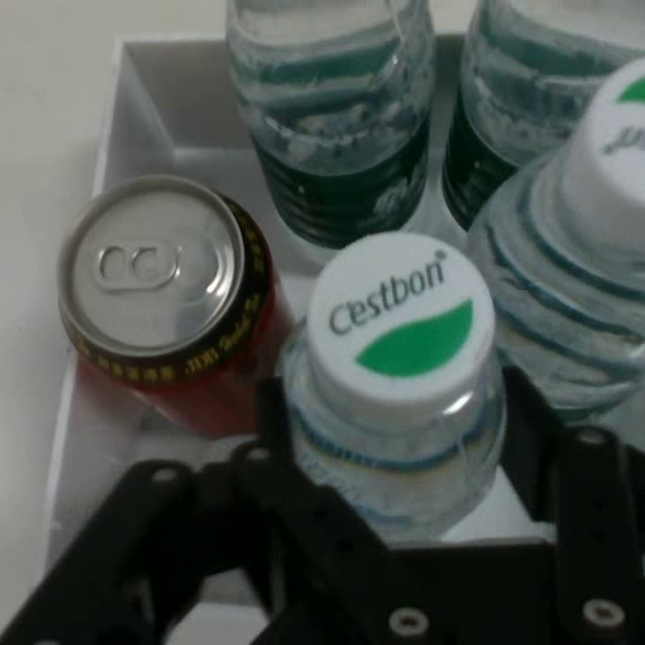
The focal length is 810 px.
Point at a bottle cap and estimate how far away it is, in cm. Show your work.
Location: (401, 316)
Edges: (310, 352), (490, 300)
Apparent size = √((490 − 310)² + (352 − 300)²) = 187 px
Actual size ≈ 3.4 cm
Depth = focal length × actual size / apparent size = 810 × 3.4 / 187 = 14.7 cm
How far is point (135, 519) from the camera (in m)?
0.124
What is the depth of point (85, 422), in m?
0.269
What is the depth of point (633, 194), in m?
0.138
